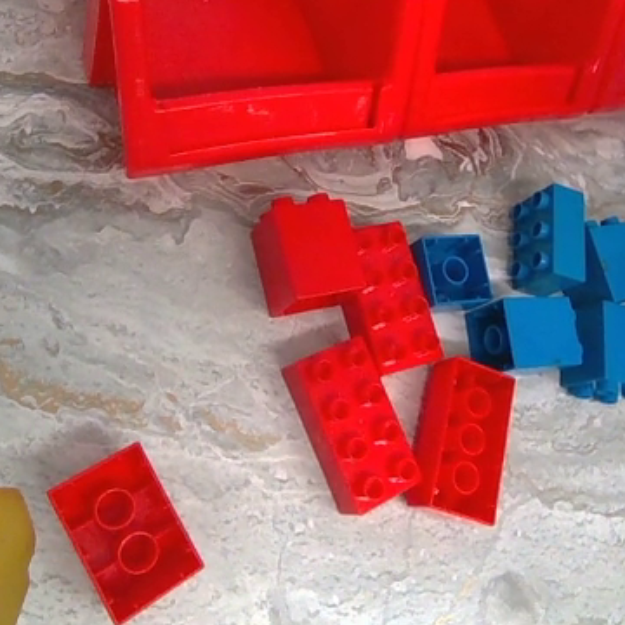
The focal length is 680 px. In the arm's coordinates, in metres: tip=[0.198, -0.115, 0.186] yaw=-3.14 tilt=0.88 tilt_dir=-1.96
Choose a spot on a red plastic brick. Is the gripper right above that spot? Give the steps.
Red plastic brick: pixel (117, 514)
Going straight down, the gripper lands at: (173, 517)
Error right in the picture ~ -0.018 m
Error up in the picture ~ 0.000 m
Picture right, in the arm's axes = (cos(yaw), sin(yaw)) = (cos(-3.14), sin(-3.14)) = (-1.000, -0.002)
Picture up, in the arm's axes = (-sin(yaw), cos(yaw)) = (0.002, -1.000)
Move = error right * picture right + error up * picture up = -0.018 * (-1.000, -0.002) + 0.000 * (0.002, -1.000) = (0.018, 0.000) m
Target = tip + move = (0.198, -0.115) + (0.018, 0.000) = (0.216, -0.115) m
Length of the move = sqrt(0.018**2 + 0.000**2) = 0.018 m
Lined up (within 0.02 m)? 0.018 < 0.02, so yes
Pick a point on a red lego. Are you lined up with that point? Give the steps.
Red lego: pixel (460, 441)
Going straight down, the gripper lands at: (173, 517)
Error right in the picture ~ 0.116 m
Error up in the picture ~ 0.030 m
Picture right, in the arm's axes = (cos(yaw), sin(yaw)) = (cos(-3.14), sin(-3.14)) = (-1.000, -0.002)
Picture up, in the arm's axes = (-sin(yaw), cos(yaw)) = (0.002, -1.000)
Move = error right * picture right + error up * picture up = 0.116 * (-1.000, -0.002) + 0.030 * (0.002, -1.000) = (-0.116, -0.030) m
Target = tip + move = (0.198, -0.115) + (-0.116, -0.030) = (0.082, -0.145) m
Length of the move = sqrt((-0.116)**2 + (-0.030)**2) = 0.120 m
Lined up (within 0.02 m)? 0.120 >= 0.02, so no
